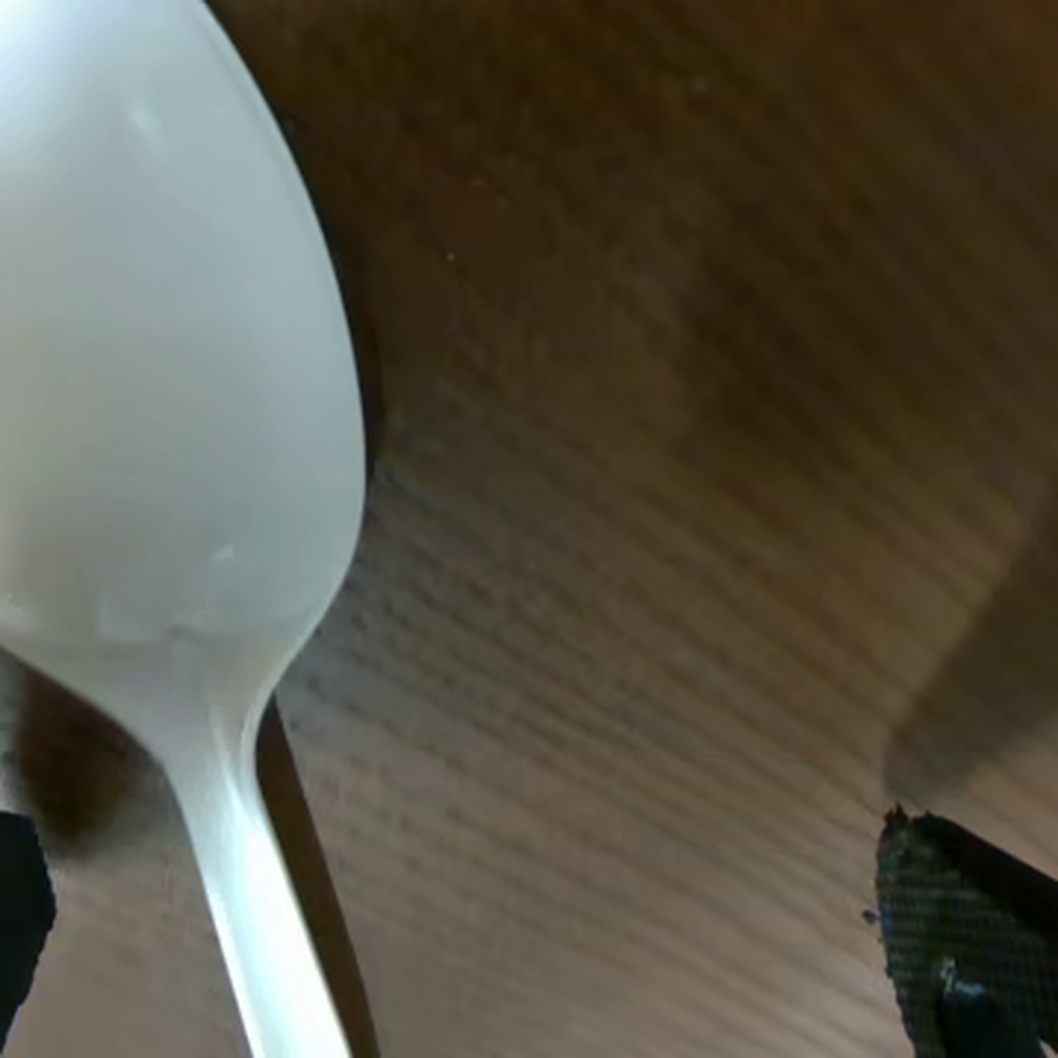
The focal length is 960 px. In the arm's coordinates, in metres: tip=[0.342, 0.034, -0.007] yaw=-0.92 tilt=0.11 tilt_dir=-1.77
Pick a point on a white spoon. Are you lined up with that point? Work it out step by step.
White spoon: pixel (75, 293)
Where the gripper would land: (440, 823)
Error right in the image ≈ -0.026 m
Error up in the image ≈ 0.058 m
Image right, in the arm's axes = (cos(yaw), sin(yaw)) = (cos(-0.92), sin(-0.92)) = (0.606, -0.796)
Image up, in the arm's axes = (-sin(yaw), cos(yaw)) = (0.796, 0.606)
Move = error right * image right + error up * image up = -0.026 * (0.606, -0.796) + 0.058 * (0.796, 0.606) = (0.030, 0.056) m
Target = tip + move = (0.342, 0.034) + (0.030, 0.056) = (0.372, 0.090) m
Distance to move = sqrt(0.030^2 + 0.056^2) = 0.064 m
Lined up (within 0.02 m)? 0.064 >= 0.02, so no
